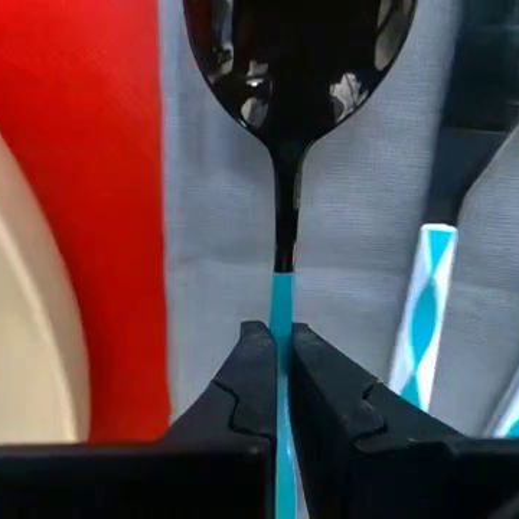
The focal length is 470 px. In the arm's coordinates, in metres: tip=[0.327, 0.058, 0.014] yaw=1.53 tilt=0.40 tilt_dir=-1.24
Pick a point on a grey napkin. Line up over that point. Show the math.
Grey napkin: pixel (349, 216)
Going straight down, the gripper lands at: (299, 315)
Gap right in the image ≈ 0.009 m
Gap up in the image ≈ 0.026 m
Image right, in the arm's axes = (cos(yaw), sin(yaw)) = (cos(1.53), sin(1.53)) = (0.041, 0.999)
Image up, in the arm's axes = (-sin(yaw), cos(yaw)) = (-0.999, 0.041)
Move = gap right × image right + gap up × image up = 0.009 × (0.041, 0.999) + 0.026 × (-0.999, 0.041) = (-0.026, 0.010) m
New position = tip + move = (0.327, 0.058) + (-0.026, 0.010) = (0.301, 0.068) m
Distance to move = √((-0.026)² + 0.010²) = 0.028 m
Already lined up (within 0.02 m)? 0.028 ≥ 0.02, so no
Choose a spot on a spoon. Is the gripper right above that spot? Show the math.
Spoon: pixel (299, 58)
Going straight down, the gripper lands at: (299, 315)
Gap right in the image ≈ 0.000 m
Gap up in the image ≈ 0.060 m
Image right, in the arm's axes = (cos(yaw), sin(yaw)) = (cos(1.53), sin(1.53)) = (0.041, 0.999)
Image up, in the arm's axes = (-sin(yaw), cos(yaw)) = (-0.999, 0.041)
Move = gap right × image right + gap up × image up = 0.000 × (0.041, 0.999) + 0.060 × (-0.999, 0.041) = (-0.060, 0.002) m
New position = tip + move = (0.327, 0.058) + (-0.060, 0.002) = (0.267, 0.060) m
Distance to move = √((-0.060)² + 0.002²) = 0.060 m
Lined up (within 0.02 m)? 0.060 ≥ 0.02, so no
